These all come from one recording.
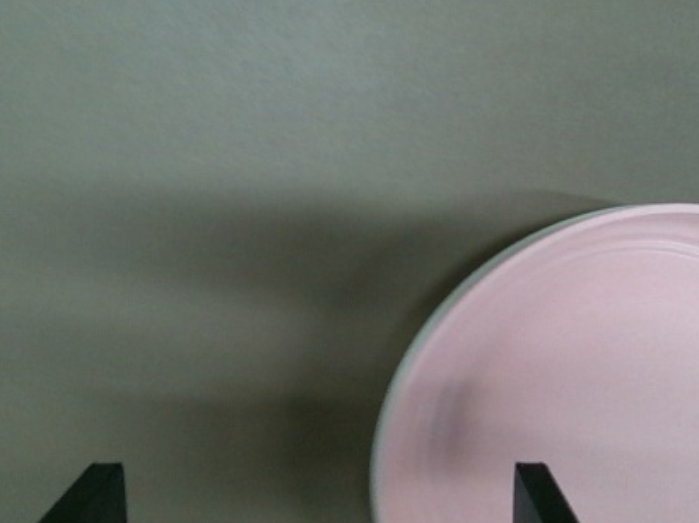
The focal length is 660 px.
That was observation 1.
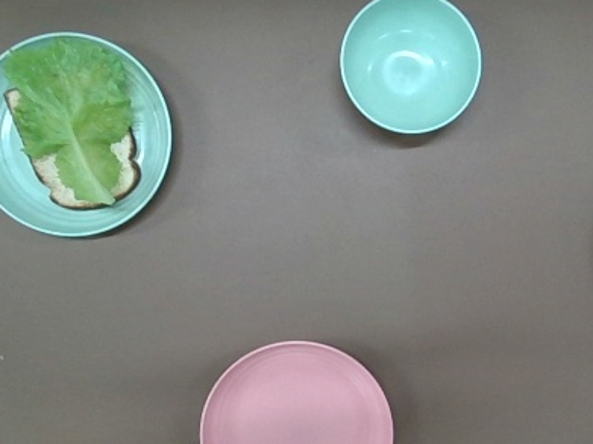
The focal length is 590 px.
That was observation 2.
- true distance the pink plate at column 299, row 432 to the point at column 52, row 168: 367mm
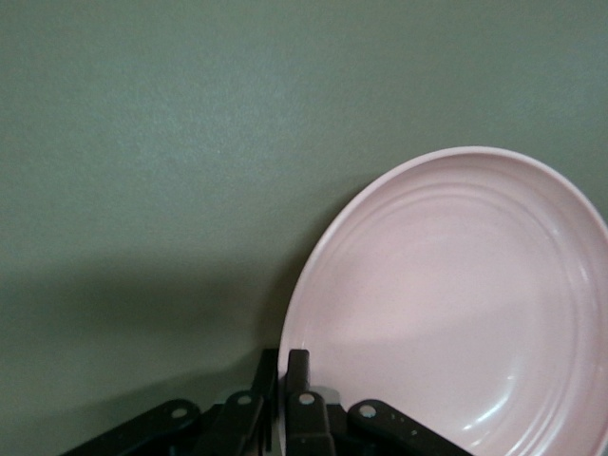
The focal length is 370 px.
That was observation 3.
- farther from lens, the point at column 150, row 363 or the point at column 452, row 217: the point at column 452, row 217
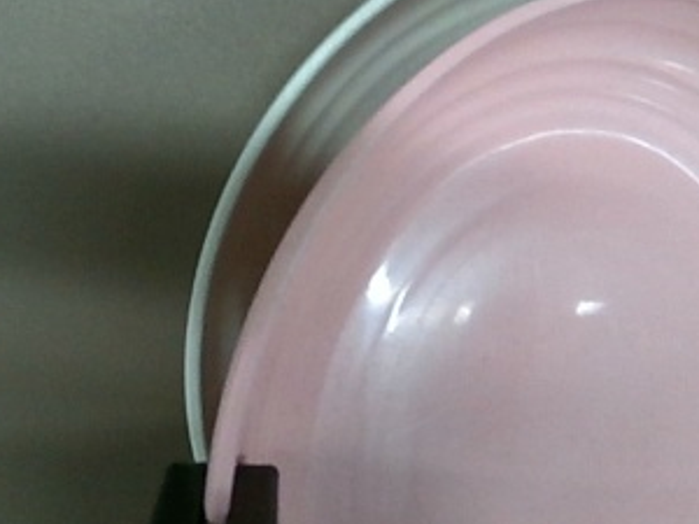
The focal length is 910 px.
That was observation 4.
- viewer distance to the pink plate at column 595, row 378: 191mm
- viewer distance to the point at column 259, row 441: 165mm
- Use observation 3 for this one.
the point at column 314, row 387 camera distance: 162mm
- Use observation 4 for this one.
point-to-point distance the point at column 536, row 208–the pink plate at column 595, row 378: 39mm
